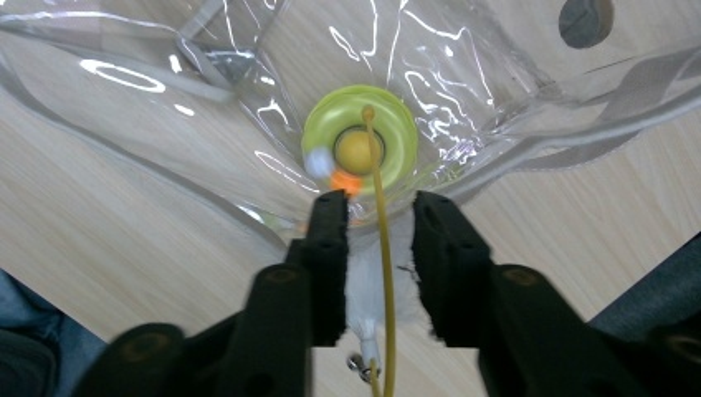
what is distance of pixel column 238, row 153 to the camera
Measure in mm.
approx. 305 millimeters

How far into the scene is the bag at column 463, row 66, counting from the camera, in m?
approx. 0.30 meters

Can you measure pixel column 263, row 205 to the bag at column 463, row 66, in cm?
approx. 21 centimeters

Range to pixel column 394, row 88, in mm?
approx. 302 millimeters

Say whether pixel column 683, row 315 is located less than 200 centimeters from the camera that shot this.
yes

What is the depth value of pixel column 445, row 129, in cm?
approx. 31 centimeters

